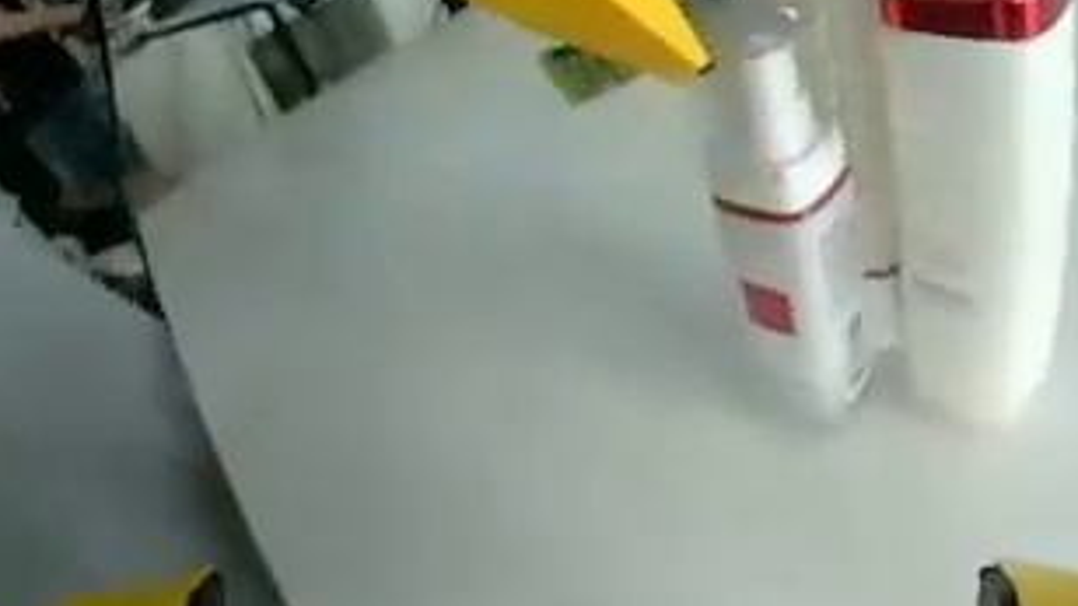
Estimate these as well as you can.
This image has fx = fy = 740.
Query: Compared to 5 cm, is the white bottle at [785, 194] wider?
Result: No
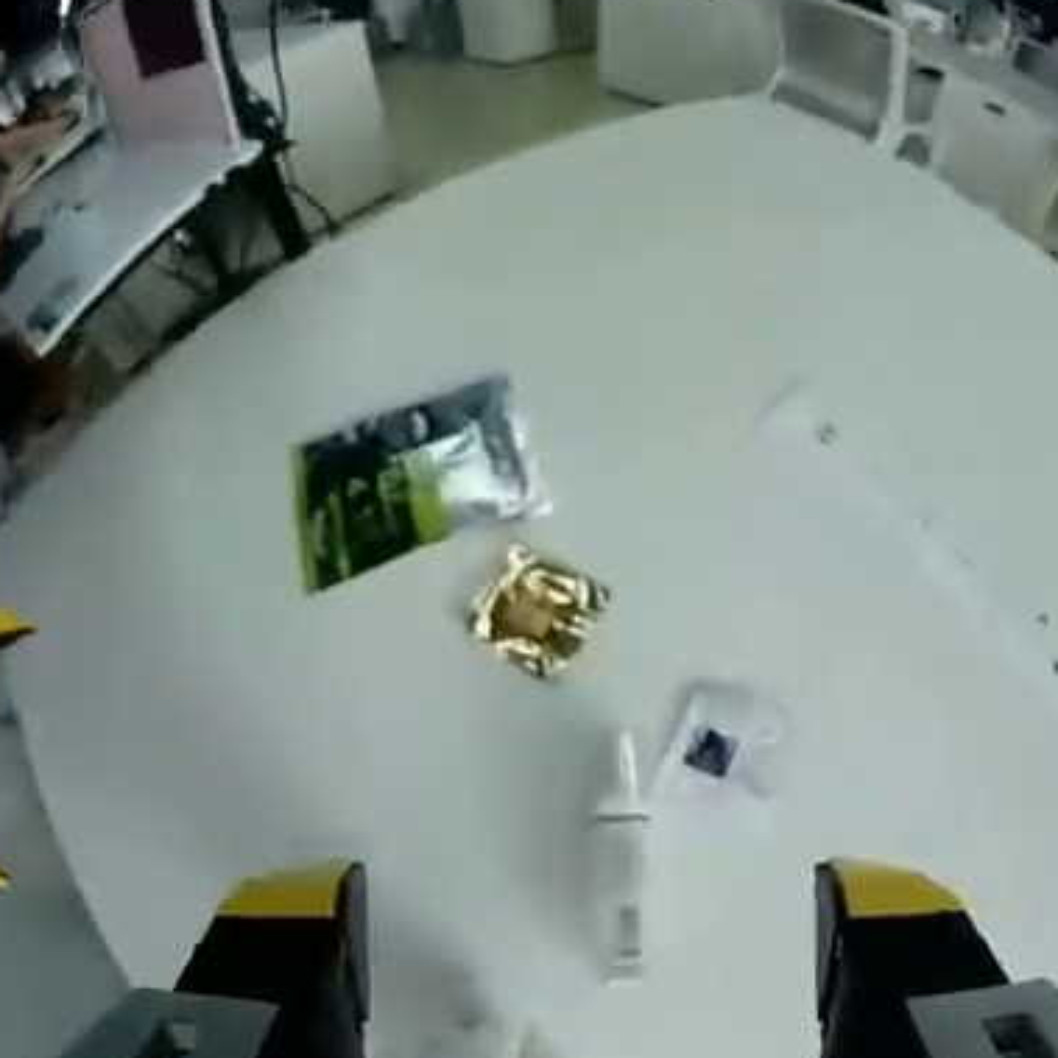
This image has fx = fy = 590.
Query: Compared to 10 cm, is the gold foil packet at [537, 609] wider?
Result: No
